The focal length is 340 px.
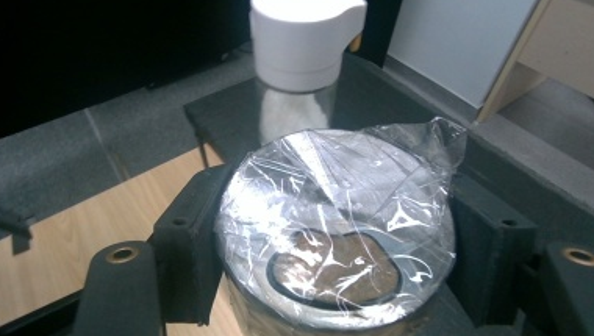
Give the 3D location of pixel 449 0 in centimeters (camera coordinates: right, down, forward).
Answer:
(67.6, -74.2, 149.8)

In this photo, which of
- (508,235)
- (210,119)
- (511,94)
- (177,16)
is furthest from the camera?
(511,94)

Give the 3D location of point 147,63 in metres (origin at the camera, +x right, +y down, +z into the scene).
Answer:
(-0.475, -0.334, 1.080)

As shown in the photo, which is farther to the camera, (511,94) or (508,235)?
(511,94)

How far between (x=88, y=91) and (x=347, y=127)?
100.8cm

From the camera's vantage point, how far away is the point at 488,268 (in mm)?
78

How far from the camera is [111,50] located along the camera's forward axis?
39.48 inches

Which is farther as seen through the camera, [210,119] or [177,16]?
[177,16]

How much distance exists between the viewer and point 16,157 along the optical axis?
1.46 m

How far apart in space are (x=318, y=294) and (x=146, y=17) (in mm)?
1122

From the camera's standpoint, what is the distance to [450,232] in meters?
0.08

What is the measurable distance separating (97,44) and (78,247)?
0.68 meters

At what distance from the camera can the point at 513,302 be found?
0.08 meters

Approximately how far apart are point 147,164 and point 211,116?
4.025 feet

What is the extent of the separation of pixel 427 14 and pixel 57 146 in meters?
1.80

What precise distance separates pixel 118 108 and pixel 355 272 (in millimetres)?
1847

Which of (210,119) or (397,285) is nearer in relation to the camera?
(397,285)

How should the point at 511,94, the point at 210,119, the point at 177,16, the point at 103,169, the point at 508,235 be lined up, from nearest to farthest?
the point at 508,235 → the point at 210,119 → the point at 177,16 → the point at 103,169 → the point at 511,94

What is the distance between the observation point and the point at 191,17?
1.06m

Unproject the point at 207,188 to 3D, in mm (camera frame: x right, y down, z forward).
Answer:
(-24, 6, 92)

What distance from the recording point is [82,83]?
3.343 ft

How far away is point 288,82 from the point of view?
0.21 m

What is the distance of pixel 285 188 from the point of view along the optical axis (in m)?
0.09
